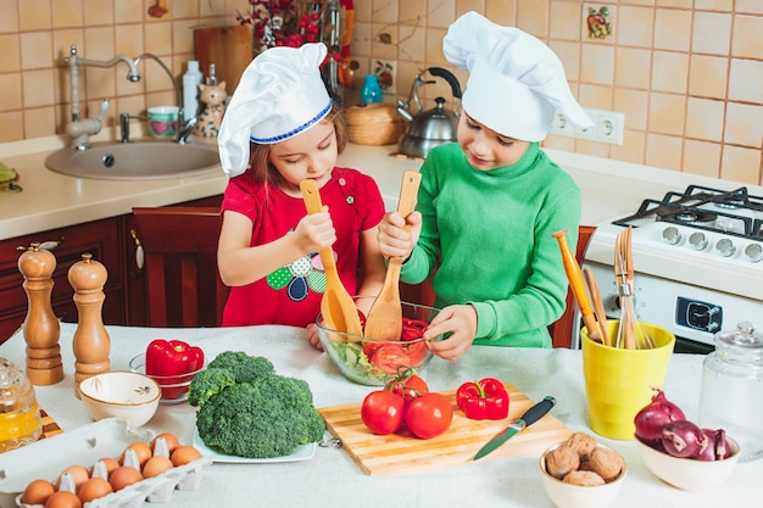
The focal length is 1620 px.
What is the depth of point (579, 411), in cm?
252.8
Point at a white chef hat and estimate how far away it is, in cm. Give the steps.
Pixel: (510, 78)
Edge pixels: (451, 24), (585, 127)
Apparent span = sqrt((585 - 451)^2 + (127 - 24)^2) = 169 px
Real span: about 27.9 cm
Distance = focal length * real span / apparent span = 1620 * 27.9 / 169 = 267.4 cm
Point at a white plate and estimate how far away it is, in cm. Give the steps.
Pixel: (224, 457)
Edge pixels: (194, 446), (312, 456)
Apparent span = sqrt((312 - 194)^2 + (456 - 446)^2) = 118 px
Real span: about 17.2 cm
Distance = focal length * real span / apparent span = 1620 * 17.2 / 118 = 236.1 cm
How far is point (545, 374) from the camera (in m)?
2.65
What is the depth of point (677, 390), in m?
2.60
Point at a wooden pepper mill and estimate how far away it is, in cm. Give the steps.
Pixel: (89, 319)
Edge pixels: (79, 397), (88, 252)
Apparent span = sqrt((88 - 79)^2 + (397 - 252)^2) = 145 px
Real span: about 22.8 cm
Distance = focal length * real span / apparent span = 1620 * 22.8 / 145 = 254.7 cm
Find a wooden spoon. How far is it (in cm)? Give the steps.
Pixel: (390, 289)
Edge pixels: (380, 339), (412, 171)
Apparent span = sqrt((412 - 380)^2 + (339 - 171)^2) = 171 px
Real span: about 27.8 cm
Distance = focal length * real span / apparent span = 1620 * 27.8 / 171 = 263.4 cm
